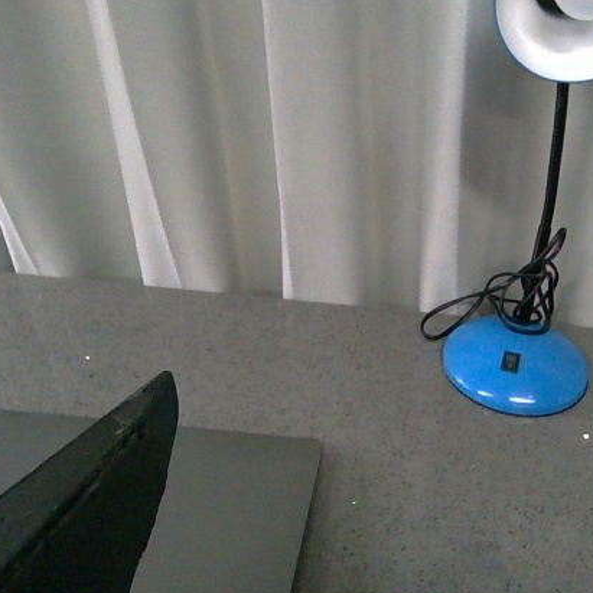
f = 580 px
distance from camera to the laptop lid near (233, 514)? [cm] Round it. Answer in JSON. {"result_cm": 42}
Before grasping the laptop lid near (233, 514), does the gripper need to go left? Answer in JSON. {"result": true}
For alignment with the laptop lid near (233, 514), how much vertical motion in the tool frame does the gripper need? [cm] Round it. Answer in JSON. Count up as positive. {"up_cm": -30}
